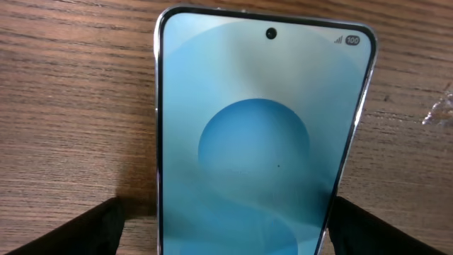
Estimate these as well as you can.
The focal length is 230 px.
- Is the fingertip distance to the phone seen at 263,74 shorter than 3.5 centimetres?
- Nope
